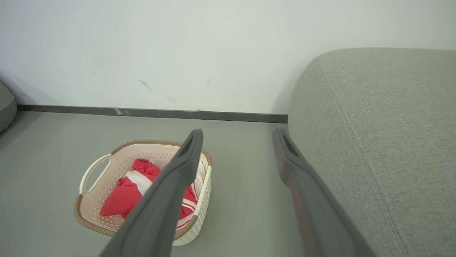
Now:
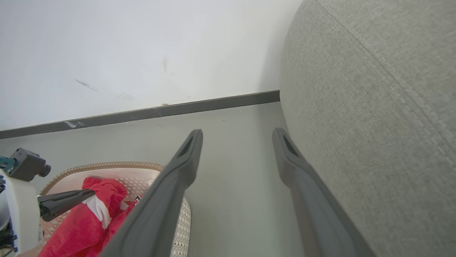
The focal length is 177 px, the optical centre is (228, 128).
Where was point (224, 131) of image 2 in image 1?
[240, 138]
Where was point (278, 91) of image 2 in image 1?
[286, 115]
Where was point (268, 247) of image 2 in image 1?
[263, 224]
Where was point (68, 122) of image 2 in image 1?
[117, 109]
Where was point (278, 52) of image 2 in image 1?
[292, 87]
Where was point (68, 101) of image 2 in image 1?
[125, 93]
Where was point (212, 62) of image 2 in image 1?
[243, 86]
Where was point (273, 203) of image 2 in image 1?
[271, 196]
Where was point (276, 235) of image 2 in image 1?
[271, 217]
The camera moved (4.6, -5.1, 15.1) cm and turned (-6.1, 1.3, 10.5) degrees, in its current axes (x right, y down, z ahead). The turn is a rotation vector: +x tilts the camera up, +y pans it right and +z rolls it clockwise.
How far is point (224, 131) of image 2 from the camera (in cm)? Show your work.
Same point in image 1: (240, 138)
Lens distortion: small
Corrected for the turn = (240, 138) rotated by (6.1, -1.3, -10.5) degrees = (236, 117)
Parallax in y = 117 - 131 = -14 px
Pixels from centre = 117 - 128 = -11 px
Depth = (focal length · move down - pixels from centre · move ahead) / parallax = (177 · (-5.1) - (-11) · 15.1) / (-14) = (-902.7 - (-166.1)) / (-14) = -736.6 / (-14) = 52.6 cm
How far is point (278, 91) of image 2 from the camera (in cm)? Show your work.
Same point in image 1: (286, 115)
Lens distortion: small
Corrected for the turn = (286, 115) rotated by (6.1, -1.3, -10.5) degrees = (277, 86)
Parallax in y = 86 - 91 = -5 px, too small to triangulate
Depth ≈ 52.7 cm
